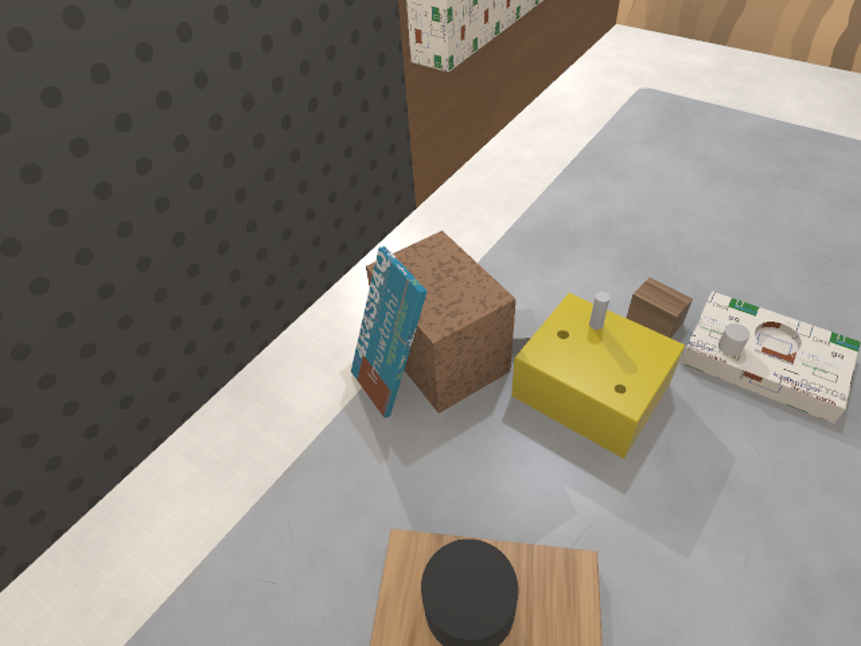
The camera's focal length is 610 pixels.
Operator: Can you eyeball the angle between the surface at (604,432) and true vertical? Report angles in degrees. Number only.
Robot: 0
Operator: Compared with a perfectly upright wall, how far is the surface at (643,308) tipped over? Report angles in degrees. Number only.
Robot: 1
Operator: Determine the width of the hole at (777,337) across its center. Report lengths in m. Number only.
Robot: 0.025
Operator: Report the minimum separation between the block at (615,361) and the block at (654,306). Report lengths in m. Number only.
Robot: 0.030
